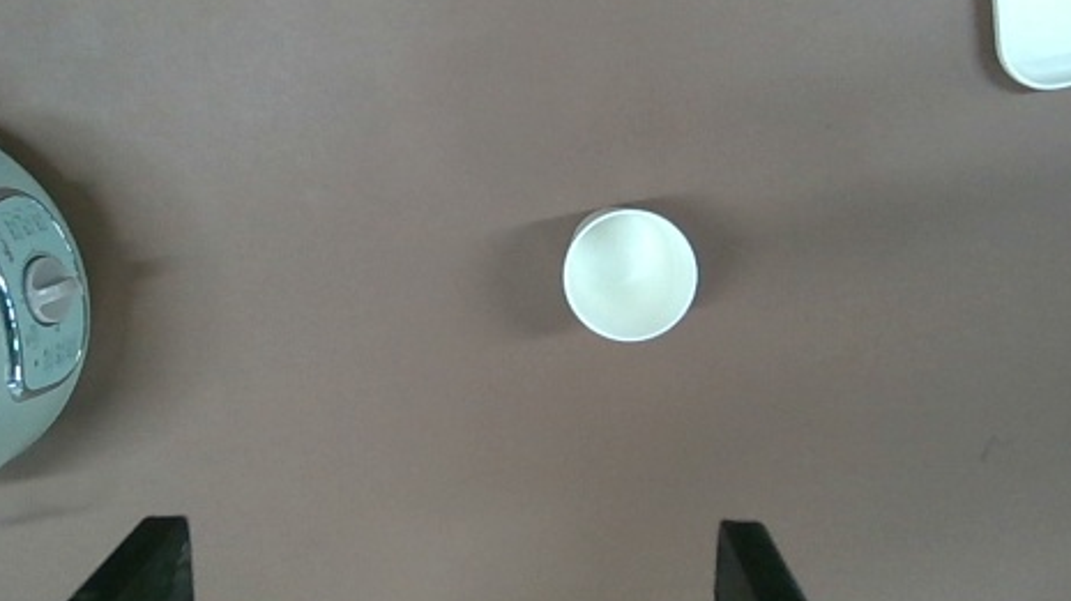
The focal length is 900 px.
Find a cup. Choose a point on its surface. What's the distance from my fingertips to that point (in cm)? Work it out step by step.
Where the fingertips would meet: at (453, 568), depth ~ 16.4 cm
Cup: at (627, 265), depth ~ 59.2 cm
Ahead = object depth - fingertip depth = 59.2 - 16.4 = 42.8 cm
Right of the fingertips ~ 8.8 cm
Down from the fingertips ~ -3.9 cm
Total distance = sqrt(ahead**2 + right**2 + down**2) = sqrt(42.8**2 + 8.8**2 + (-3.9)**2) = 43.9 cm
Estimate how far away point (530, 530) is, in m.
0.631
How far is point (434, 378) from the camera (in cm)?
61.2
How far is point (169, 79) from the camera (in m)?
0.576
